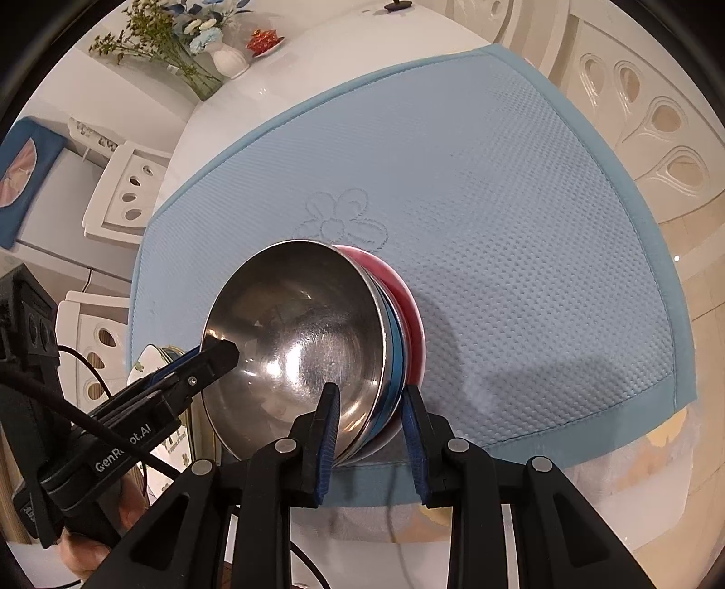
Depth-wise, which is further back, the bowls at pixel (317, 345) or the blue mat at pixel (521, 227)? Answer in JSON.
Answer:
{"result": "blue mat"}
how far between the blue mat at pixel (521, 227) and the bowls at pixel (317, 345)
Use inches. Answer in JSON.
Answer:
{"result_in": 6.7}
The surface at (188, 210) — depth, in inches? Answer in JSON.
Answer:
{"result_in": 14.4}
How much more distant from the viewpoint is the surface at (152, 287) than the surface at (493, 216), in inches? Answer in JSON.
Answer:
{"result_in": 7.0}
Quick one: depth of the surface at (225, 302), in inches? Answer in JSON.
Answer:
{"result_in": 5.3}
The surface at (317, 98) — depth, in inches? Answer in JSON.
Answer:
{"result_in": 11.9}
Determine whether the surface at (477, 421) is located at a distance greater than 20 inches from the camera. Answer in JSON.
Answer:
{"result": false}
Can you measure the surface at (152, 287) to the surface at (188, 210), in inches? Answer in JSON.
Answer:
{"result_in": 5.6}
